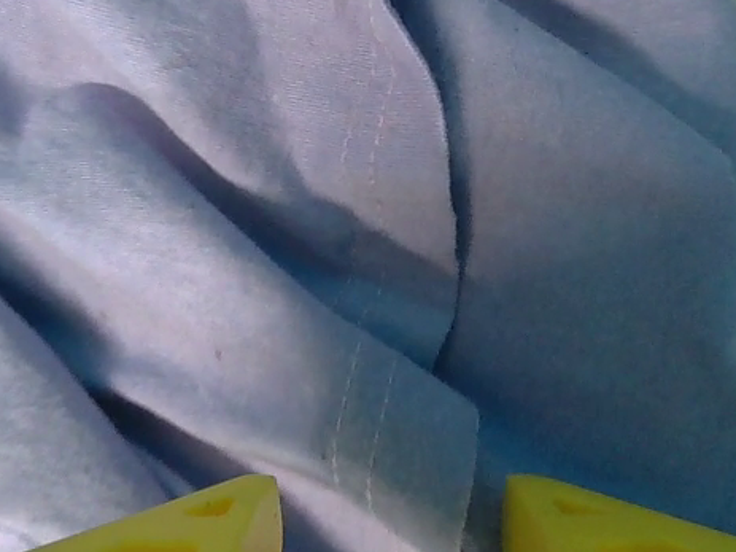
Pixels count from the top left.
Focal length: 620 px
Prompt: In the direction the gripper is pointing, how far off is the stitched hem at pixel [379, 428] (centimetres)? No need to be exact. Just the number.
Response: 1

